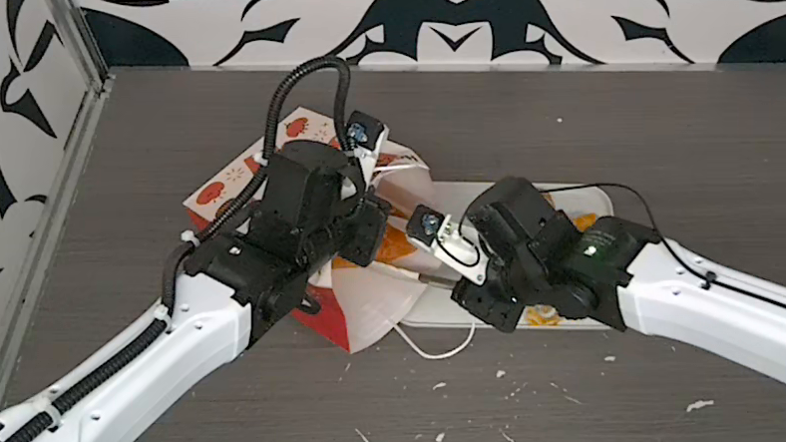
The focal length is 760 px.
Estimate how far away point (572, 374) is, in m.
0.91
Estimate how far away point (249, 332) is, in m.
0.59
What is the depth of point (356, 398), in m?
0.89
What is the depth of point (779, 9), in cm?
119.3
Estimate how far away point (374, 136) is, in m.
0.73
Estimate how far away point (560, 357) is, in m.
0.93
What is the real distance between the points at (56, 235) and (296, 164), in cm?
62.3
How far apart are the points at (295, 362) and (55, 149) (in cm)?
54.8
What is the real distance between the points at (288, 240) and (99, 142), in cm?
69.2
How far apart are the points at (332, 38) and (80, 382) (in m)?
0.83
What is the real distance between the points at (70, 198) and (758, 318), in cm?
96.3
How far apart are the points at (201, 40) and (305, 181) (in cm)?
71.0
